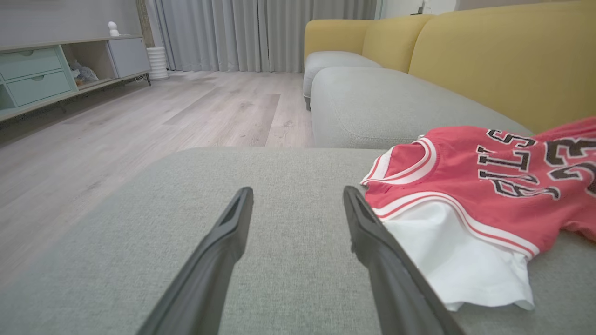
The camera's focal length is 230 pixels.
<question>Please estimate how far the surface at (x=413, y=208) lies from the surface at (x=131, y=103).</question>
<answer>2.41 m</answer>
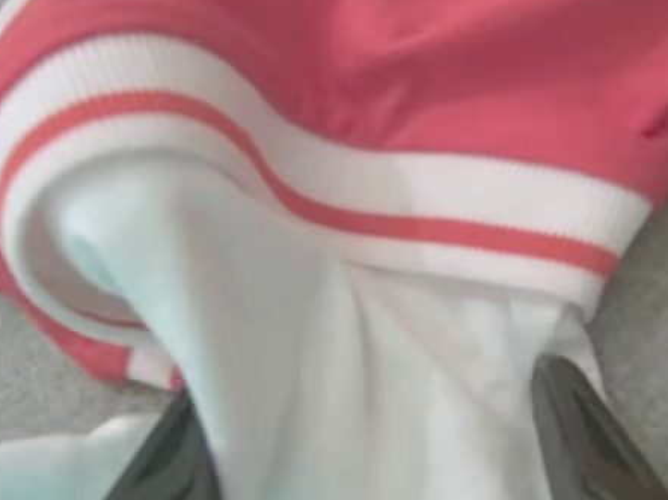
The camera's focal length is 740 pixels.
<question>Please estimate how far the surface at (x=204, y=193) lies from the surface at (x=530, y=294).</question>
<answer>0.04 m</answer>
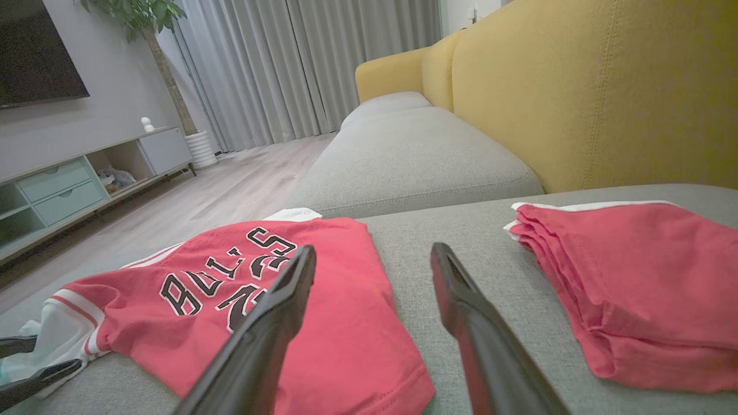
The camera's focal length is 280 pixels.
<question>Please estimate how far the yellow backrest near (x=576, y=98) lies from the surface at (x=246, y=134).</question>
<answer>3.91 m</answer>
